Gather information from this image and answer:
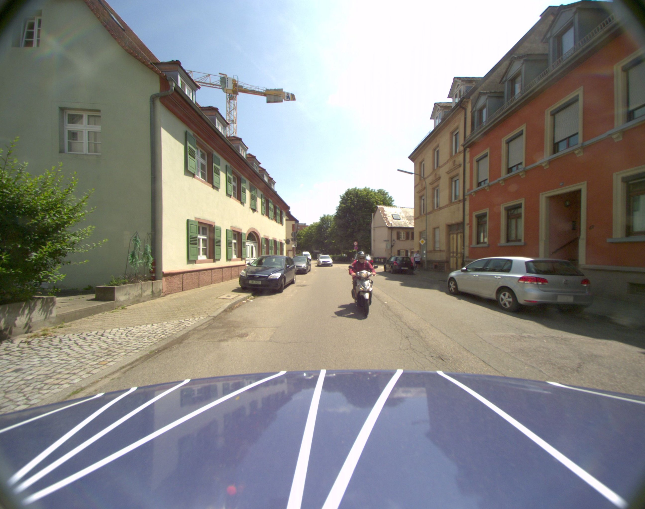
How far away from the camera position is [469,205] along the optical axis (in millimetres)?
14161

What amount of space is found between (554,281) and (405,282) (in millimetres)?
7963

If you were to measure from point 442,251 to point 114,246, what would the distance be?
62.0 ft

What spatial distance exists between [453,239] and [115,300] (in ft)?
59.7

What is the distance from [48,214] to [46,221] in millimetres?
300

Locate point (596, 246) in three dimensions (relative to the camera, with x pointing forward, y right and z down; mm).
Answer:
(7422, 8920, -359)

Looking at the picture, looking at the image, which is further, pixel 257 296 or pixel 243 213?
pixel 243 213

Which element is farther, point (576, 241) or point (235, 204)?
point (235, 204)

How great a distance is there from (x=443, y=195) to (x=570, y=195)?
8563 mm

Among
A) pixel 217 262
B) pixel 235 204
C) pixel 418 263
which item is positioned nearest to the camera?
pixel 217 262

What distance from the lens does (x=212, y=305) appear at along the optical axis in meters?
7.00

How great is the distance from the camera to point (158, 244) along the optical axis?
7326 millimetres

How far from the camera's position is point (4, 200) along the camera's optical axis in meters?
3.70

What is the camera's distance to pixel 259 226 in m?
17.0

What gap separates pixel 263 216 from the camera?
18074 mm

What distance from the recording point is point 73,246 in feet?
14.9

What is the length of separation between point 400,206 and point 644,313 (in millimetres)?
33202

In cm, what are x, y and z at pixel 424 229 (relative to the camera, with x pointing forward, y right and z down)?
(2073, 919, -249)

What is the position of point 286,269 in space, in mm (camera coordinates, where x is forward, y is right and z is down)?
(9946, -1643, 528)

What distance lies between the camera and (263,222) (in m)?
18.1

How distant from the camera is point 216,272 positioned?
35.3ft

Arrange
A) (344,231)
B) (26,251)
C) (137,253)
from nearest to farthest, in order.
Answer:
1. (26,251)
2. (137,253)
3. (344,231)

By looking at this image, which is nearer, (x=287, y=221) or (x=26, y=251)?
(x=26, y=251)
